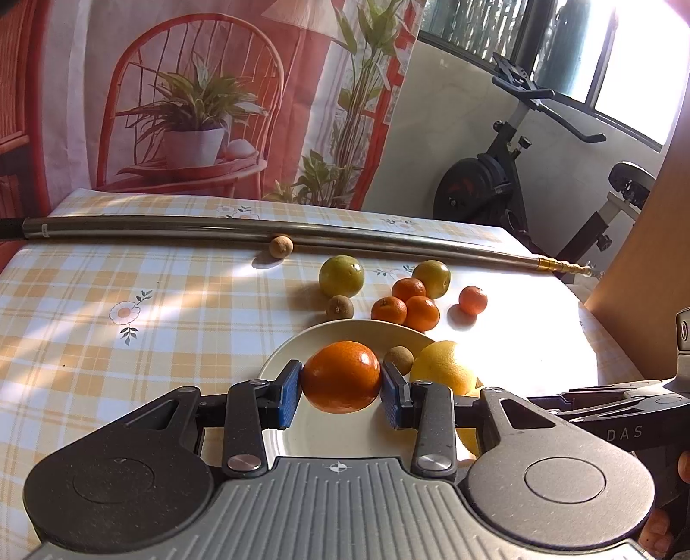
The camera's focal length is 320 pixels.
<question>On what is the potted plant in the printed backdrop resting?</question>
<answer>The potted plant is resting on the seat of a red chair.</answer>
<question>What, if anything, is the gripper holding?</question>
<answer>The gripper is holding a round orange fruit between its two jaws.</answer>
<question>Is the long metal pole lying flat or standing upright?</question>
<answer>Lying flat</answer>
<question>What is the Euclidean distance between the orange near (x=340, y=376) and point (x=573, y=95)?</question>
<answer>1797 millimetres</answer>
<question>Okay, point (x=283, y=349) versus the orange near (x=340, y=376): which one's closer to the camera?</question>
<answer>the orange near (x=340, y=376)</answer>
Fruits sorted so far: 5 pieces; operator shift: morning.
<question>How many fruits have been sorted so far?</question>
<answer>So far, 5 pieces of fruit have been sorted.</answer>
<question>From where this photo was taken, how far away is point (x=473, y=48)?</question>
<answer>1237 millimetres</answer>
